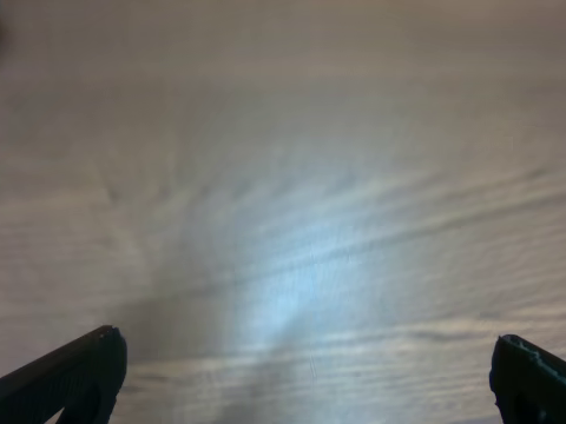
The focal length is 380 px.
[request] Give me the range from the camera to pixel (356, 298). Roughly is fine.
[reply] Close to 29 centimeters.
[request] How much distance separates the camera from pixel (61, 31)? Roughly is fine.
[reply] It's roughly 32 centimeters from the lens.
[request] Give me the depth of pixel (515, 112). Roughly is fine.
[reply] That's 35 centimeters.
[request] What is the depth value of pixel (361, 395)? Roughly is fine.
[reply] Depth: 27 centimeters.
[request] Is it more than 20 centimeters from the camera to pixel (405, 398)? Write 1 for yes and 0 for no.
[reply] 1
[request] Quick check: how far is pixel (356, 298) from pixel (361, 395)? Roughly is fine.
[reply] Roughly 7 centimeters in a straight line.
